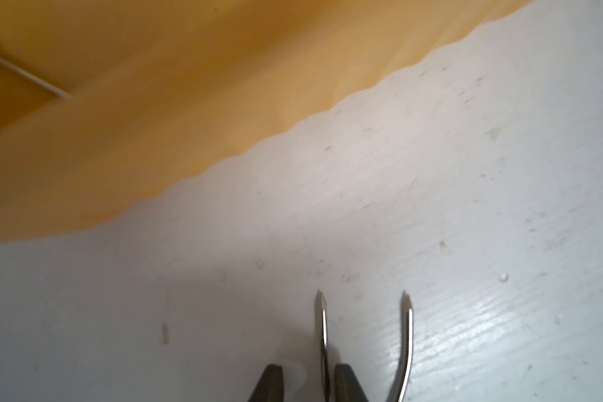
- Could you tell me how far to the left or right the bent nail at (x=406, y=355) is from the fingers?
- right by 32 mm
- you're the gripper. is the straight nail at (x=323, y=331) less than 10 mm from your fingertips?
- no
